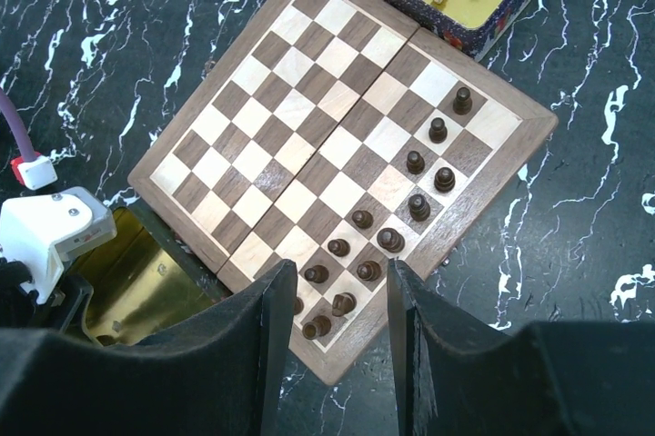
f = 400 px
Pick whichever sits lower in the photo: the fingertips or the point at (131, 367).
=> the point at (131, 367)
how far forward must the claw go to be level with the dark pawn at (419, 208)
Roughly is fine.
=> around 11 cm
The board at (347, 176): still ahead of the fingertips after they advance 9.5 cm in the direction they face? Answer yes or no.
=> yes
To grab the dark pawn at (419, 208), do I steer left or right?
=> right
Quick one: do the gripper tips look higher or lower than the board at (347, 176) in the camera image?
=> lower
